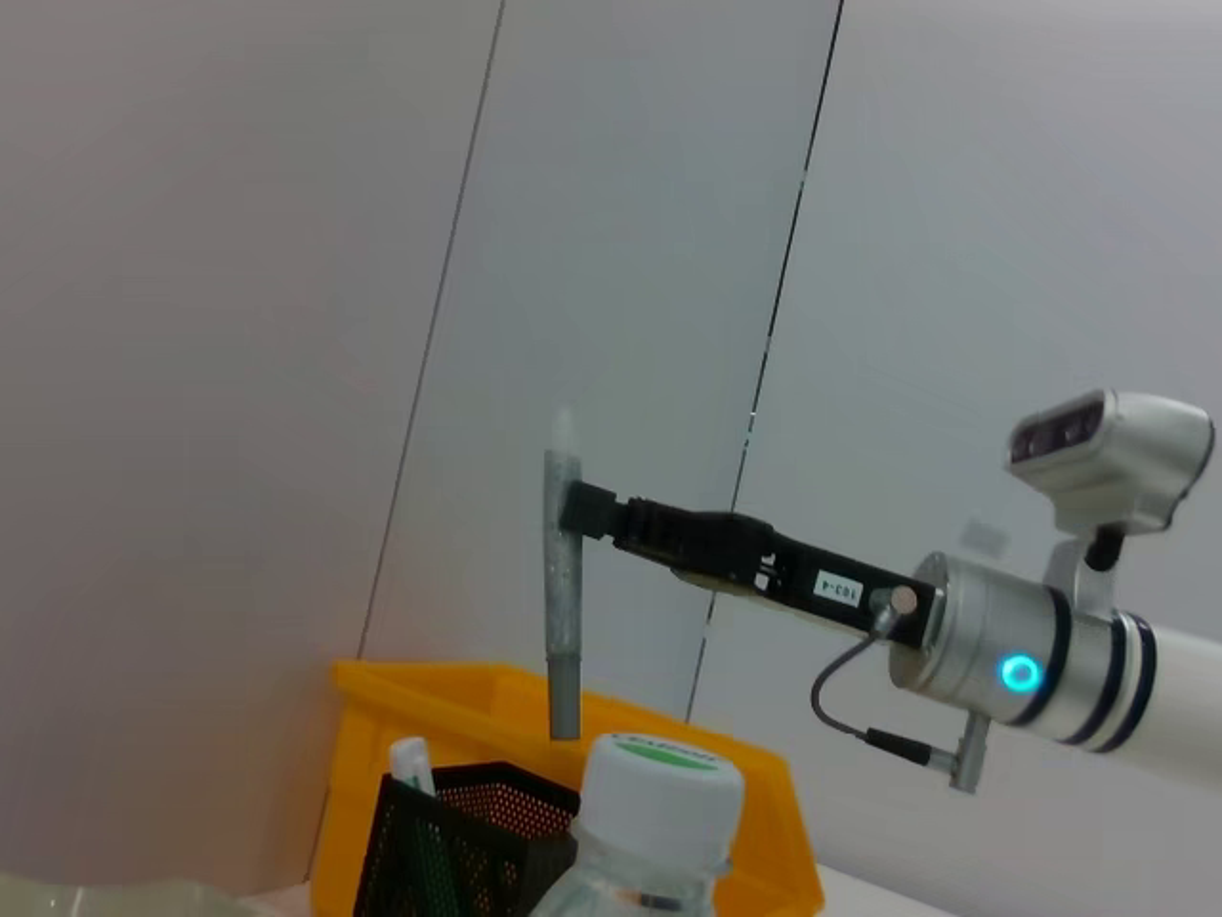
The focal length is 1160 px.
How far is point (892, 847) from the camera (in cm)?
86.9
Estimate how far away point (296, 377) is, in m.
0.54
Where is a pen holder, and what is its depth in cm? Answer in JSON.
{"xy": [478, 849], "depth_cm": 40.2}
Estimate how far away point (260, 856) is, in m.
0.58
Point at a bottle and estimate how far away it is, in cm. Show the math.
Location: (655, 826)
Opposite edges: (575, 820), (726, 863)
Size in pixels = √((726 - 575)² + (863 - 820)²) = 157 px
Physical size ≈ 3.1 cm
Depth = focal length × physical size / size in pixels = 1160 × 3.1 / 157 = 22.9 cm
